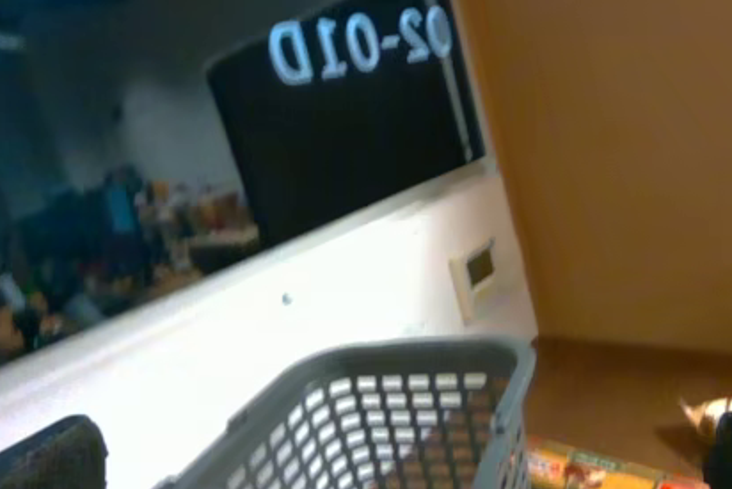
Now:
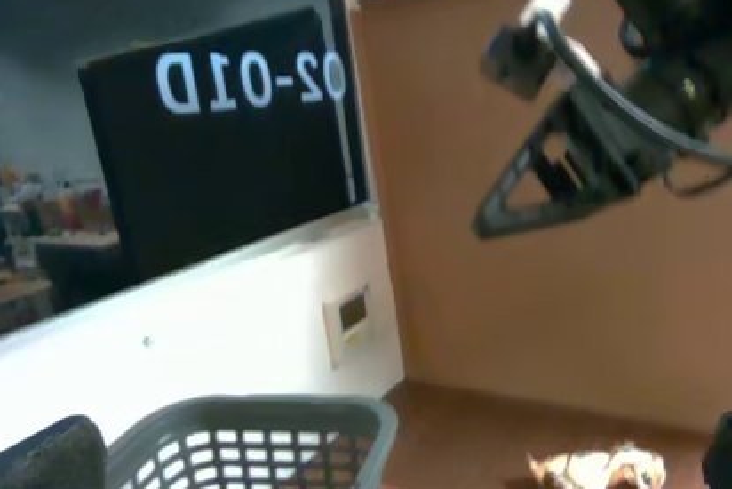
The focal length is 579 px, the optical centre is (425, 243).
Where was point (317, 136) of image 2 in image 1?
[426, 94]
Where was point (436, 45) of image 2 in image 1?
out of view
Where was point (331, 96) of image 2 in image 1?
[437, 53]
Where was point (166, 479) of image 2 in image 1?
[314, 424]
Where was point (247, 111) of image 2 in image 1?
[357, 75]
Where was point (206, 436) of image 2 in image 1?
[348, 382]
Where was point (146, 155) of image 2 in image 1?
[268, 125]
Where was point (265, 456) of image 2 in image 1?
[405, 400]
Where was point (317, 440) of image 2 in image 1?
[454, 382]
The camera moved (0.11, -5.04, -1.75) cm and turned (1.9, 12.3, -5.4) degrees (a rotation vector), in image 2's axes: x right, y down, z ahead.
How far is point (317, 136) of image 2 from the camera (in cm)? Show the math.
Same point in image 1: (426, 94)
Lens distortion: small
With the camera's turn undone = (426, 94) rotated by (-1.9, -12.3, 5.4) degrees = (314, 106)
Parallax in y = 106 - 136 = -30 px
Pixels from centre = 106 - 243 = -137 px
Depth = (focal length * move down - pixels from centre * move ahead) / parallax = (579 * (-5.04) - (-137) * (-1.75)) / (-30) = (-2918.16 - 239.75) / (-30) = -3157.91 / (-30) = 105.3 cm
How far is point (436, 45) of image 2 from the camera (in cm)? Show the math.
Same point in image 1: out of view, so can't triangulate
Estimated depth ≈ 103.8 cm
